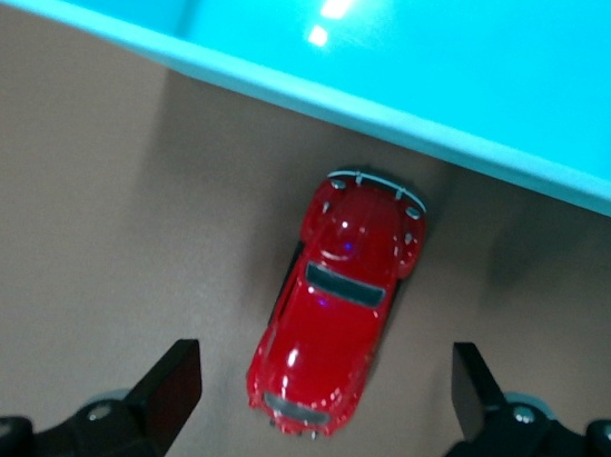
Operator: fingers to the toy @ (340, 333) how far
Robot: 1.1 cm.
